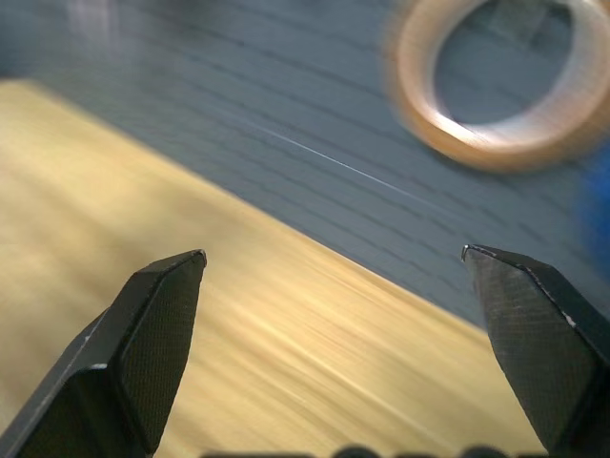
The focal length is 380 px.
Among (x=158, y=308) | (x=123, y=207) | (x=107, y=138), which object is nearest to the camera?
(x=158, y=308)

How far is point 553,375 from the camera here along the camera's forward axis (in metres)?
0.068

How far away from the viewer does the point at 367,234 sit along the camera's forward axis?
0.298 meters

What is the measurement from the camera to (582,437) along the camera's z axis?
65 mm

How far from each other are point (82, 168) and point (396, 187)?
30.9 cm

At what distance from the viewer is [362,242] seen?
306 millimetres

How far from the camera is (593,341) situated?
6.1cm

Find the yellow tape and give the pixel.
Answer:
(496, 86)

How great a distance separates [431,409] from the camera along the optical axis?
247 mm

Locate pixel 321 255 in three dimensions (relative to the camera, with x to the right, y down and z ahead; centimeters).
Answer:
(1.9, 2.3, 33.2)

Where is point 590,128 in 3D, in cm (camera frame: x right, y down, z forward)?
(13.6, -4.7, 17.4)

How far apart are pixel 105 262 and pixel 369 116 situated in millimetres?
230

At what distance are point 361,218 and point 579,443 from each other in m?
0.230

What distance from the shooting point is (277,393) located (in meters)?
0.245

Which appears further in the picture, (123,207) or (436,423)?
(123,207)

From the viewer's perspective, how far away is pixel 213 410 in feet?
0.761

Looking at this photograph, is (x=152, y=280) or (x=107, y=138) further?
(x=107, y=138)

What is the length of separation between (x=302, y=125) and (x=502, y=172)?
0.131 m
